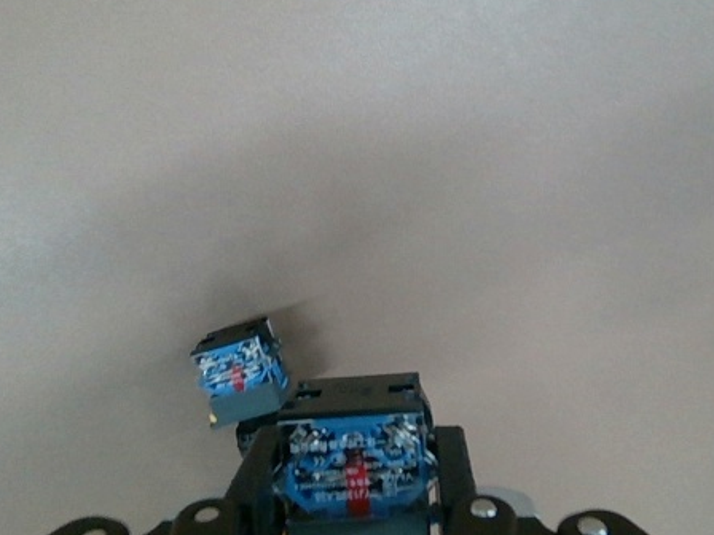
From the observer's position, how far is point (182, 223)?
0.993 ft

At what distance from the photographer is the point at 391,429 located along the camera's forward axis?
0.454 feet

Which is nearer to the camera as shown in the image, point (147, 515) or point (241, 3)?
point (241, 3)

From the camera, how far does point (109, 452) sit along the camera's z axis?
0.339 metres

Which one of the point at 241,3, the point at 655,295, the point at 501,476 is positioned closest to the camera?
the point at 241,3

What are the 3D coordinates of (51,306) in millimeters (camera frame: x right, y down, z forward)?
(-151, 19, 318)

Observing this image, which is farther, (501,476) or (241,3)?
(501,476)

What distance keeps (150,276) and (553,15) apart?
0.228 m

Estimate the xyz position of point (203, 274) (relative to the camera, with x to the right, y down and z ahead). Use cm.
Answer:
(-7.5, 0.3, 30.9)

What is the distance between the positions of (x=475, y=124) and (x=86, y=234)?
19.4cm

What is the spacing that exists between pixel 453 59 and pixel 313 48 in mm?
64

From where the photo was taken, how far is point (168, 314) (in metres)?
0.316

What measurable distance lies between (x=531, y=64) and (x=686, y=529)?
26.8cm

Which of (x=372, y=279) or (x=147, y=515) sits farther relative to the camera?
(x=147, y=515)

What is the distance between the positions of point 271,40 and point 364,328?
0.145m

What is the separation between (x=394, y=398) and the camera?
148 mm

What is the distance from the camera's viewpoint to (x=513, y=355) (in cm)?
31.3

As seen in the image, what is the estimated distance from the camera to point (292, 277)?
0.307 m

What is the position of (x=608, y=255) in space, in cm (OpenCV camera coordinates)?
(12.4, -0.6, 29.6)

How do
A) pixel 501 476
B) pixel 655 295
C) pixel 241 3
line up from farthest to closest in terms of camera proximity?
pixel 501 476, pixel 655 295, pixel 241 3

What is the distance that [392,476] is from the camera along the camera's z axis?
0.454 ft

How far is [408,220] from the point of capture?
297mm

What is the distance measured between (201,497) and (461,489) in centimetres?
25.2
